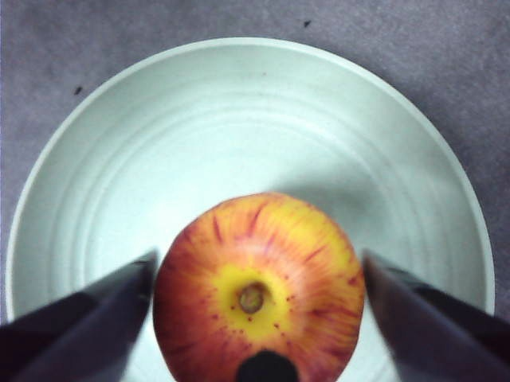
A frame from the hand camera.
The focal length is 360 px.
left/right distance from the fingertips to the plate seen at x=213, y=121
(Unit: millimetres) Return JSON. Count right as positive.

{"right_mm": -23}

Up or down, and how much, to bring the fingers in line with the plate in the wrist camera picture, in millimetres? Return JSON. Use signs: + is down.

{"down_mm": -41}

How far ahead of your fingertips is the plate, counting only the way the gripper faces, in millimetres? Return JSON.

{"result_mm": 59}

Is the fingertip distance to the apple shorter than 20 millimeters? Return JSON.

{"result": false}

